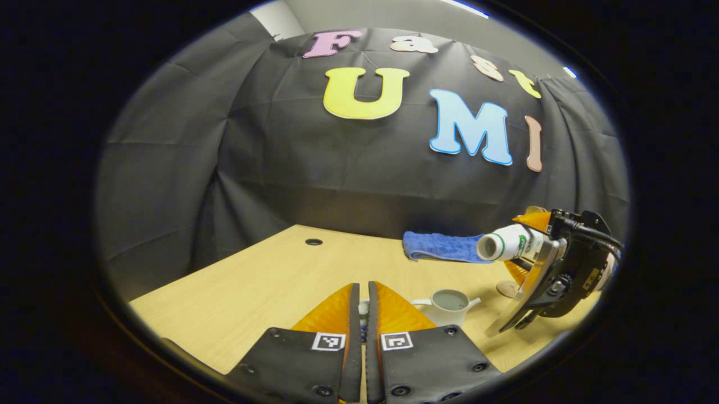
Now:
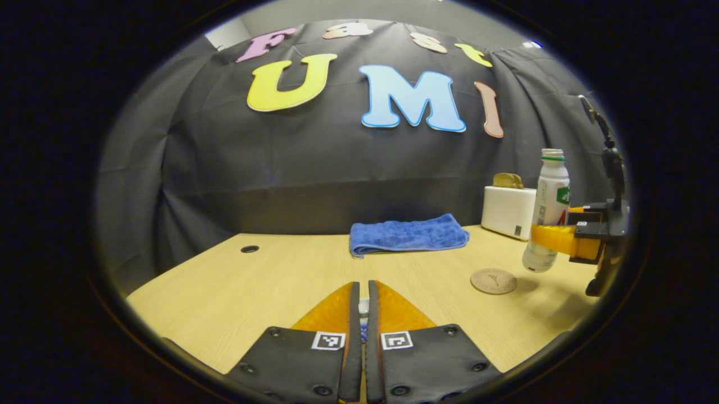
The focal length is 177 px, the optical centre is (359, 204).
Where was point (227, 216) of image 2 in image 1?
[285, 207]
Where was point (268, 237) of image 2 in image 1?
[327, 232]
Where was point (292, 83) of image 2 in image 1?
[369, 94]
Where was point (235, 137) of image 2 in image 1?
[308, 136]
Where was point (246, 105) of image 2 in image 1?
[322, 107]
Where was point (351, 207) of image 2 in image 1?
[404, 217]
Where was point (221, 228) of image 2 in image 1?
[278, 217]
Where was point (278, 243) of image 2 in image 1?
[339, 240]
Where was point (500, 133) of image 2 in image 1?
[539, 168]
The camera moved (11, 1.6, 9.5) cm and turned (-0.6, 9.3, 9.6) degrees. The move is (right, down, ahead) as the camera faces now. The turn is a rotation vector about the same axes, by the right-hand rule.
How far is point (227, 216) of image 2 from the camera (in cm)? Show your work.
Match in image 1: (285, 207)
Lens distortion: too large to triangulate
Estimated depth ≈ 56.7 cm
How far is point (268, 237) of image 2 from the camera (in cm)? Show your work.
Match in image 1: (327, 232)
Lens distortion: too large to triangulate
Estimated depth ≈ 57.5 cm
